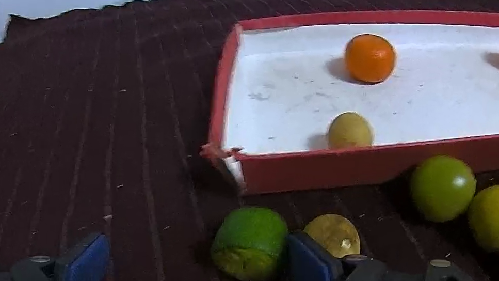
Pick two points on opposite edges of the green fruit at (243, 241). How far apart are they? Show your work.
Physical span ≈ 2.7 cm
Edge pixels: (216, 233), (284, 254)
Span in pixels = √((284 − 216)² + (254 − 233)²) = 71 px
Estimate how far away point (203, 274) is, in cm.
17.5
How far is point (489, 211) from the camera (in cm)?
13.8
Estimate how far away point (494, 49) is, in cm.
29.3
